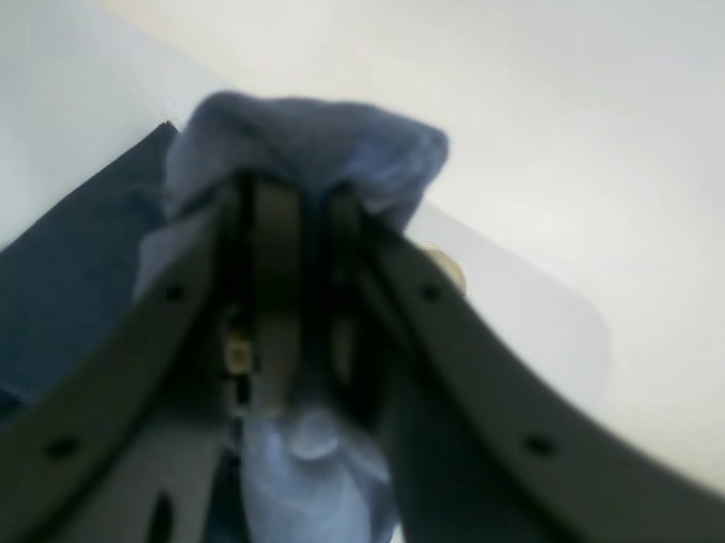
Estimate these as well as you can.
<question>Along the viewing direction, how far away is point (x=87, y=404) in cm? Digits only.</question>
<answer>6.2</answer>
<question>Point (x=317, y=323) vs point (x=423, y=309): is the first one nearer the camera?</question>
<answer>nope</answer>
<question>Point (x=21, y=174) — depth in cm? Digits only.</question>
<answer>43.4</answer>
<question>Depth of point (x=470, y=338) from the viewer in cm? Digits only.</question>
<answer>7.7</answer>
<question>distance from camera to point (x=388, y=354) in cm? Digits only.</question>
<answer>8.4</answer>
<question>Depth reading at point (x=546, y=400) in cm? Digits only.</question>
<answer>6.8</answer>
